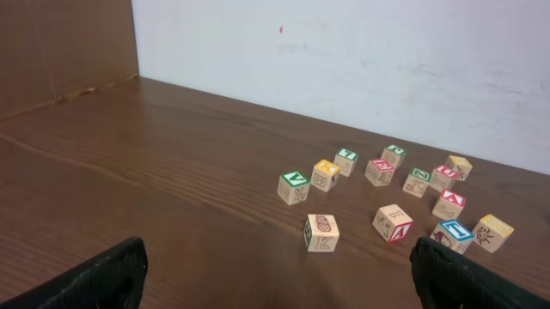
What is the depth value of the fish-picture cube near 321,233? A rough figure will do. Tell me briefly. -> Close to 0.29 m.
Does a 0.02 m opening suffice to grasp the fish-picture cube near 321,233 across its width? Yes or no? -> no
